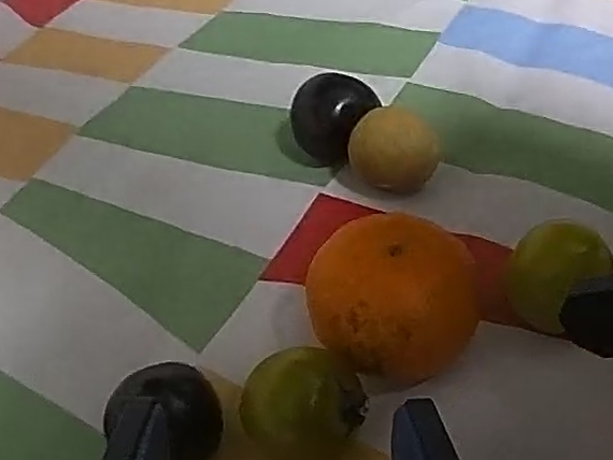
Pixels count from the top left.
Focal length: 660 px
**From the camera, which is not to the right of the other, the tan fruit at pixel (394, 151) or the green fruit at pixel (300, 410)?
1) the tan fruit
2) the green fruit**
2

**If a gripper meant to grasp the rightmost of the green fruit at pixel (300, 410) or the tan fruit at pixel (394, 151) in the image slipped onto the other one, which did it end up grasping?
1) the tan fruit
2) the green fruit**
2

